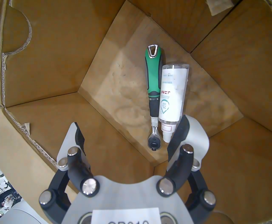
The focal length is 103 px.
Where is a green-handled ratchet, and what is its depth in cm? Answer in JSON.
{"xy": [153, 80], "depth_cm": 18.1}
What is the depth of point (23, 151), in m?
0.134
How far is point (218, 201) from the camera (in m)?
0.108
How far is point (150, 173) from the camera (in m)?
0.246
